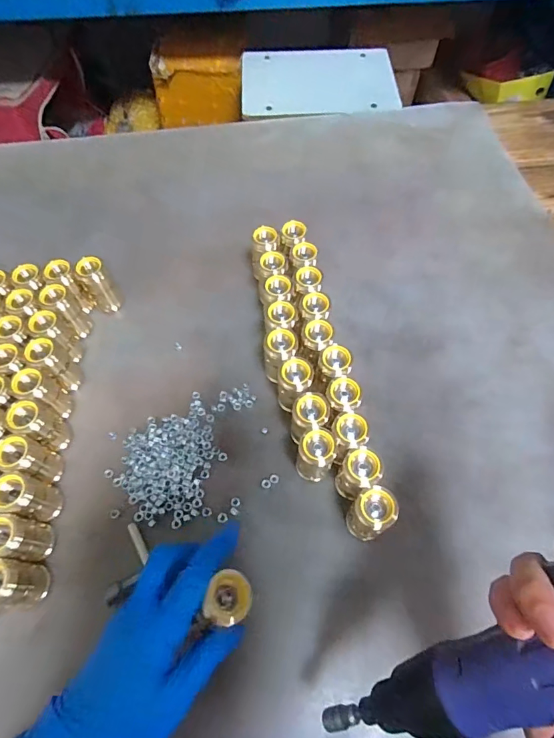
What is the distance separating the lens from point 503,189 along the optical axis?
559 mm

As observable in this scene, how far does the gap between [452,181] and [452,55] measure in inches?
45.86

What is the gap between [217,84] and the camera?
109.4 centimetres

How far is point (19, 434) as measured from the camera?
0.349m

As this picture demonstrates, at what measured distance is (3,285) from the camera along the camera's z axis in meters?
0.428

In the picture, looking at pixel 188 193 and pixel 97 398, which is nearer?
pixel 97 398

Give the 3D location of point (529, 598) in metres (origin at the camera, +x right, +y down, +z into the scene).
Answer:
(0.103, 0.094, 0.172)

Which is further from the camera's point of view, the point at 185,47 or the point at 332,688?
the point at 185,47

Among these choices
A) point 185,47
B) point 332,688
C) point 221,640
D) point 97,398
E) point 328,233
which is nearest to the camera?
point 221,640

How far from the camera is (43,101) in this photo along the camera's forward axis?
1133mm

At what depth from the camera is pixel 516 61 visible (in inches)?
49.41

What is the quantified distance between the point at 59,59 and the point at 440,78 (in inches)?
48.80

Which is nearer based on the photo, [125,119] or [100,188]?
[100,188]

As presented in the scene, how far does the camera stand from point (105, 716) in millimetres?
233

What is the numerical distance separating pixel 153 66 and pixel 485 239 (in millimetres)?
1027

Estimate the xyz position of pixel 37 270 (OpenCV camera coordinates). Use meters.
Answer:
(-0.247, -0.101, 0.432)

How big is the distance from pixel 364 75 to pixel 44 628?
111.3 centimetres

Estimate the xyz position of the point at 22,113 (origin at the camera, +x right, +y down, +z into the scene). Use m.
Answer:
(-0.686, -0.688, 1.132)

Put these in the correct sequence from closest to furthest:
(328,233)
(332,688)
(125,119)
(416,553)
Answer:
(332,688) → (416,553) → (328,233) → (125,119)

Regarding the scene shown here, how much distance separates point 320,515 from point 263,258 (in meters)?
0.258

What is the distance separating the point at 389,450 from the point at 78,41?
5.170ft

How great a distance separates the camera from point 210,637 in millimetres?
266

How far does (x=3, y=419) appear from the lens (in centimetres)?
36.1
